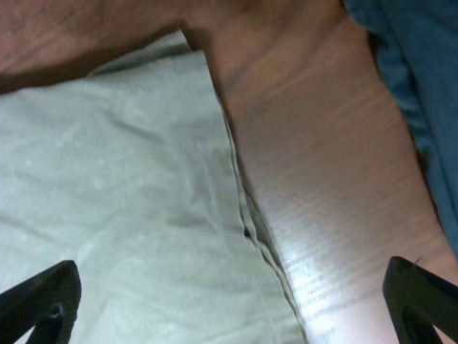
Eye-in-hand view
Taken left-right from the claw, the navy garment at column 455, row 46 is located 5.0 inches to the right.
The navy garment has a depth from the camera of 6.8 inches.
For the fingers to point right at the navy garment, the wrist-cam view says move up.
